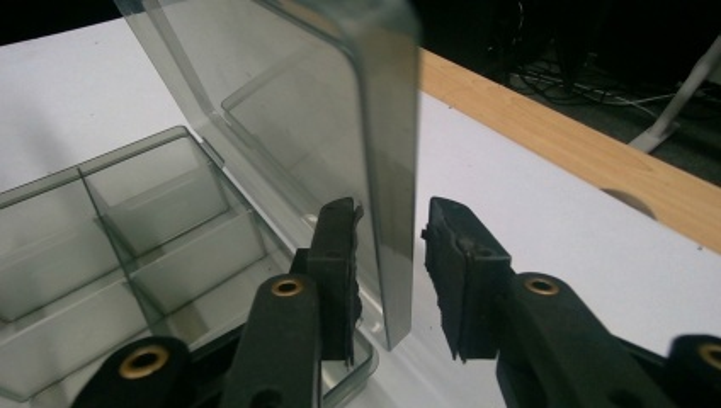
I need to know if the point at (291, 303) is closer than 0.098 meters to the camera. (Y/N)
Y.

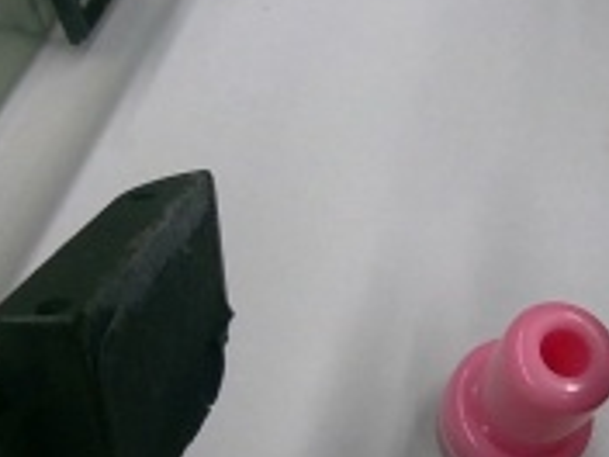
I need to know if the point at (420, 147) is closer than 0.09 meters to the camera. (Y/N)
N.

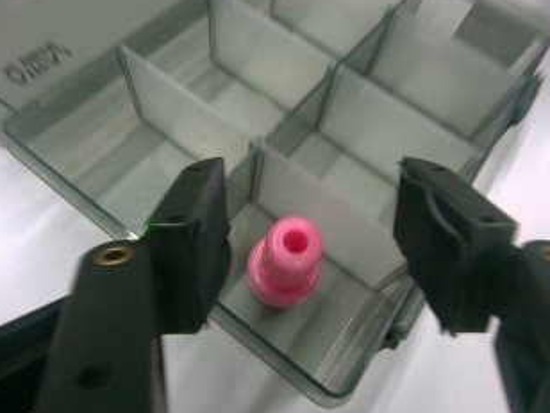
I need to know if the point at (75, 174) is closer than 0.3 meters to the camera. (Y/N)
Y.

